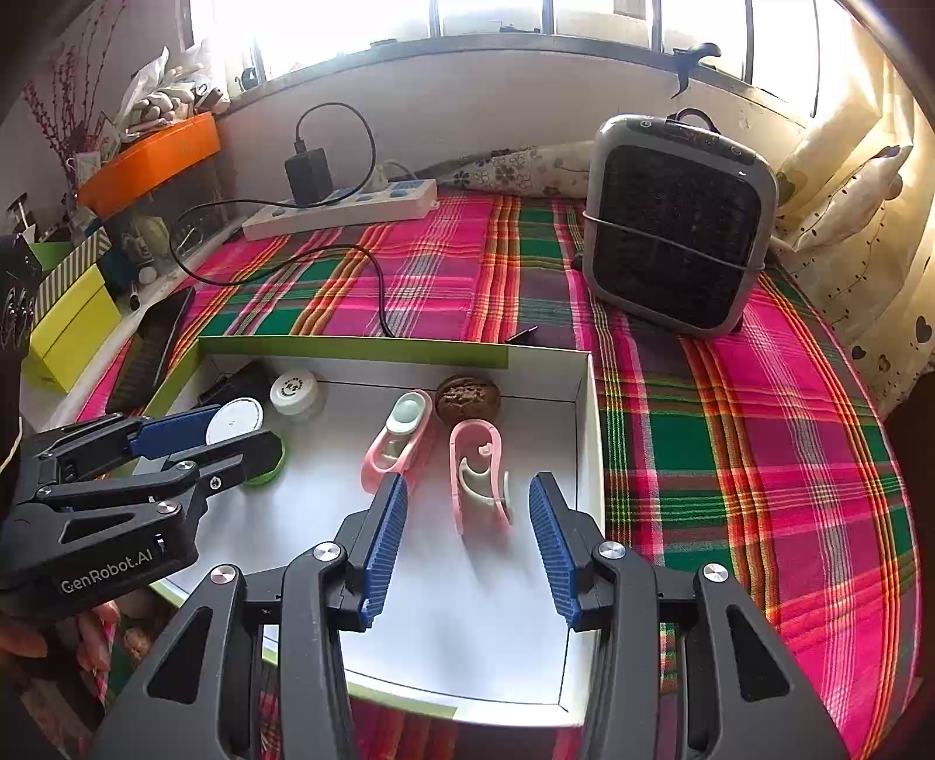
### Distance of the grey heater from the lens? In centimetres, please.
16.0 centimetres

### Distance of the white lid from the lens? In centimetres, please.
14.5 centimetres

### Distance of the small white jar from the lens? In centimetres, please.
17.3 centimetres

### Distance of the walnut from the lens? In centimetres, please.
15.7 centimetres

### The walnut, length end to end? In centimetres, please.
3.0 centimetres

